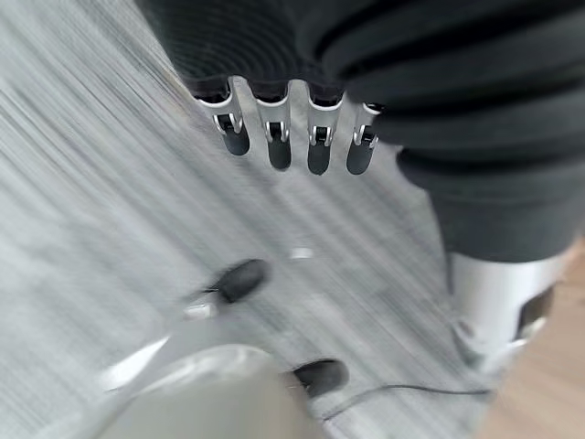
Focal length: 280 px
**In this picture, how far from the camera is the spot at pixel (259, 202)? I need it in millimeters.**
590

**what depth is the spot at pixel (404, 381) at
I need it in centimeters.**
62.7

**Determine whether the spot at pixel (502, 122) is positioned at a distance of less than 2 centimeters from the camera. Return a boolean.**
False

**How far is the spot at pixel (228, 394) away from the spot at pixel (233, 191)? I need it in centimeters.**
43.1

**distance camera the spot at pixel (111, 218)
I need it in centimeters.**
55.6

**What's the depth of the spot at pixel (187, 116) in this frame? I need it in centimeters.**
57.2

